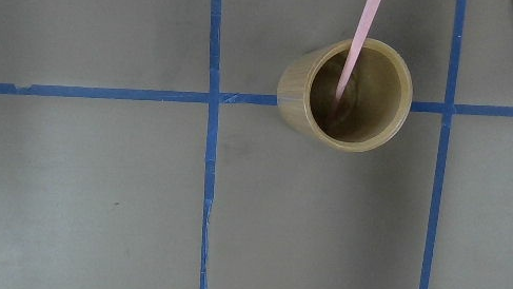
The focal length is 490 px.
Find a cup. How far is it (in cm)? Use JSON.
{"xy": [375, 104], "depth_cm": 42.2}
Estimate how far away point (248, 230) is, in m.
0.509
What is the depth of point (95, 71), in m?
0.468
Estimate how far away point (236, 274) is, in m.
0.518
